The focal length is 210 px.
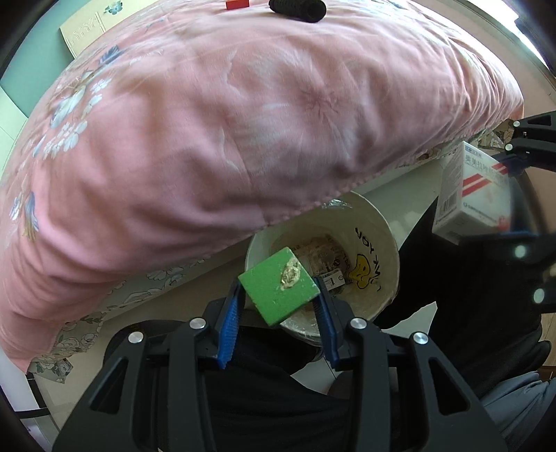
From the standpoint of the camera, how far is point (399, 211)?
25.76 inches

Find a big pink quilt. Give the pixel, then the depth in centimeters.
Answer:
[208, 132], 12.0 centimeters

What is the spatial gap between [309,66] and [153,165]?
0.13 metres

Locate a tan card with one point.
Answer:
[83,29]

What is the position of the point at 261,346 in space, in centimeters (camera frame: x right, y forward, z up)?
(-3.1, 30.6, -18.5)

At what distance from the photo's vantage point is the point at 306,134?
0.14 m

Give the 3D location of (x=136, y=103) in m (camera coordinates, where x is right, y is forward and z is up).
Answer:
(-0.104, 0.107, 0.092)

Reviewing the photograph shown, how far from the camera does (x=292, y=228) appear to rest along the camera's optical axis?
0.45 metres

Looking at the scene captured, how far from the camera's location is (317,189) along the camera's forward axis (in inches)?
7.93

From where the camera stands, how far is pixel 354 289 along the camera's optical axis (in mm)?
437

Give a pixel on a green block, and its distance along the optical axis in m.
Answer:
(278, 290), 0.097 m

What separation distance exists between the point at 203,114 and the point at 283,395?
28.0cm

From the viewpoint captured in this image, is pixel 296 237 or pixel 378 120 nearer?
pixel 378 120

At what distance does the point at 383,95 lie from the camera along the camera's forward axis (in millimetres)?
141

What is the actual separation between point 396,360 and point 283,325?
252 millimetres

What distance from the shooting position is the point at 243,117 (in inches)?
4.85

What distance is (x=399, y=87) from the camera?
0.14m

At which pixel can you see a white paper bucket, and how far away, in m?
(378, 222), 0.346 m

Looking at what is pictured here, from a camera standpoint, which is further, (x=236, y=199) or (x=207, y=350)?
(x=236, y=199)

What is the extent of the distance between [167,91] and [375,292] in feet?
1.33
